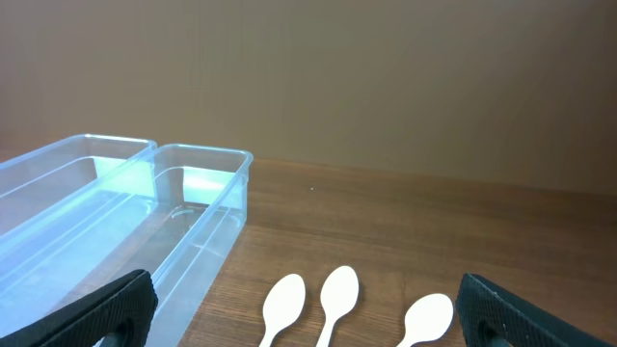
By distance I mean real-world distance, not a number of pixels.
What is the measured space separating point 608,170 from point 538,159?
0.120 m

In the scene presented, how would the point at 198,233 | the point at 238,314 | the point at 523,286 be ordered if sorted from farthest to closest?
the point at 523,286 > the point at 238,314 > the point at 198,233

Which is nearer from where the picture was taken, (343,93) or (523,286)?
(523,286)

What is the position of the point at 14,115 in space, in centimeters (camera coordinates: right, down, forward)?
(-65.4, -12.9, 69.7)

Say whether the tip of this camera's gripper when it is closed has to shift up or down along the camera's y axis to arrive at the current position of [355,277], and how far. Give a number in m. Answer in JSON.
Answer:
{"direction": "down", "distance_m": 0.082}

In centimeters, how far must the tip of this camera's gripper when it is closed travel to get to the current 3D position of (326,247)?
32.0

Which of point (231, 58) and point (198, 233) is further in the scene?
point (231, 58)

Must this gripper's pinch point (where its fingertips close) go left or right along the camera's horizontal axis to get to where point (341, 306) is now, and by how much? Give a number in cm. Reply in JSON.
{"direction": "right", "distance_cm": 3.7}

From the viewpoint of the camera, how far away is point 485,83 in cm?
52.4

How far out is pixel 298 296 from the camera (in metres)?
0.317

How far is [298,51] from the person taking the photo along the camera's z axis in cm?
54.8

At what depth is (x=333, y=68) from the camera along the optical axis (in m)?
0.552

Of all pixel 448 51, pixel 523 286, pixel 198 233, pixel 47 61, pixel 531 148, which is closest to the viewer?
pixel 198 233

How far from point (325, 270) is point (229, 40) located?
1.409 ft

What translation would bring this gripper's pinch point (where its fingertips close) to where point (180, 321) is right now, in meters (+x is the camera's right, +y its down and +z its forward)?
(-0.114, 0.101, 0.188)

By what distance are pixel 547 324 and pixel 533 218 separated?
21.20 inches

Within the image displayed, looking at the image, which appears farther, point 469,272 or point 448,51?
point 448,51

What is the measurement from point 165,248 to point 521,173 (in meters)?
0.620

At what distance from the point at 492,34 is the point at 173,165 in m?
0.529

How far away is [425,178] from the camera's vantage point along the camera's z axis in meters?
0.606

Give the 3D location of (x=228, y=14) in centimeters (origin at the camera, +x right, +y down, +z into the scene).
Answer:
(-13.5, -27.4, 54.0)

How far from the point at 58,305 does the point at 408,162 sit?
55.7 centimetres

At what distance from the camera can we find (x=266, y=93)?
58.9cm

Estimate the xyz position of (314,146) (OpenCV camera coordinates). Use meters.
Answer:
(0.018, -0.052, 0.621)

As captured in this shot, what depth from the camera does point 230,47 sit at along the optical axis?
56.4 cm

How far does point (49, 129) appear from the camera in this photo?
0.699 meters

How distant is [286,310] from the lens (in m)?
0.305
